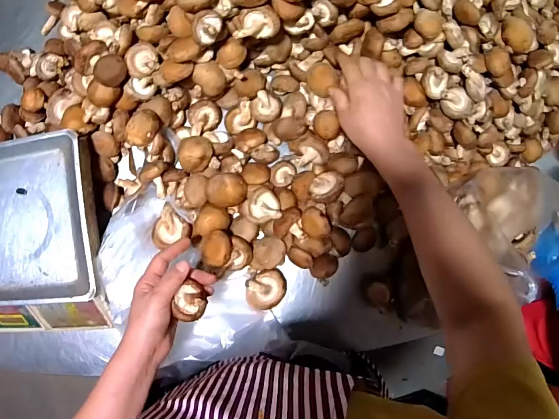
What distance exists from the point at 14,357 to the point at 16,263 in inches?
8.82

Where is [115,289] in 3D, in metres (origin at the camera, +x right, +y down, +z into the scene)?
(-0.233, 0.121, 0.553)

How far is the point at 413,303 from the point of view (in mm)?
612

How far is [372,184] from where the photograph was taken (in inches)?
24.40

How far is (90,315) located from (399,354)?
3.969 feet

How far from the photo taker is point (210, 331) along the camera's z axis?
0.605 metres

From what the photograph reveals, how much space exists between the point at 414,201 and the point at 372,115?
12.6cm

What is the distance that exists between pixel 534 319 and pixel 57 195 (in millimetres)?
928

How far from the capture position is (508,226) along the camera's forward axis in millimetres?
572

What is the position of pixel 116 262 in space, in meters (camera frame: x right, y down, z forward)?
(-0.226, 0.078, 0.541)

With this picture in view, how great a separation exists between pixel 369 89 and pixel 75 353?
61.7 centimetres

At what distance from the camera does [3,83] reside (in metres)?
0.622

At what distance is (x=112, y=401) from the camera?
396mm

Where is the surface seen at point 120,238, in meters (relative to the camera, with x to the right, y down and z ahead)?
(-0.225, 0.045, 0.557)

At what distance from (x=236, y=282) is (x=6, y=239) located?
1.180ft

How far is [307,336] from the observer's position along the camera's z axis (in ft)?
2.284

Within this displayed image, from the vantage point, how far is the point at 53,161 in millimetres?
522

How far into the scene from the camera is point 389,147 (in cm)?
47.8
